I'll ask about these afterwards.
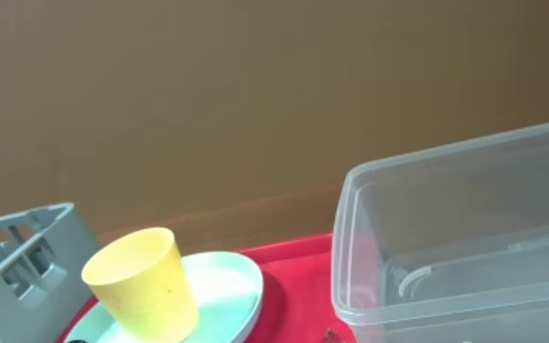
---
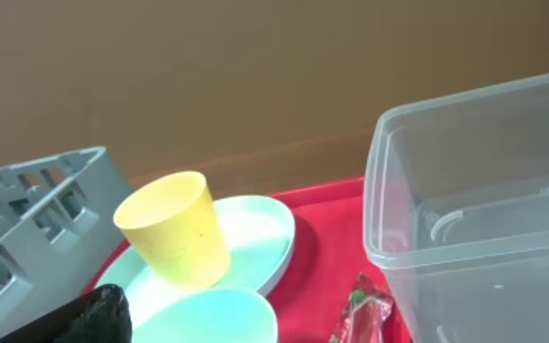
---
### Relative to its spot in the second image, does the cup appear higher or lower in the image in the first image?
lower

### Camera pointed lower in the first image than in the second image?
no

